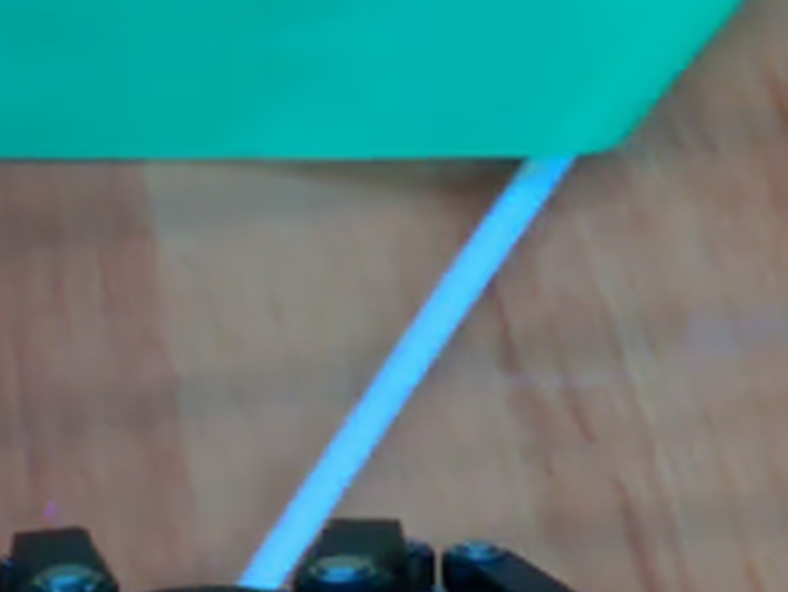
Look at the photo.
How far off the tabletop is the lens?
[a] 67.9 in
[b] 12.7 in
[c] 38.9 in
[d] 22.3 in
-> b
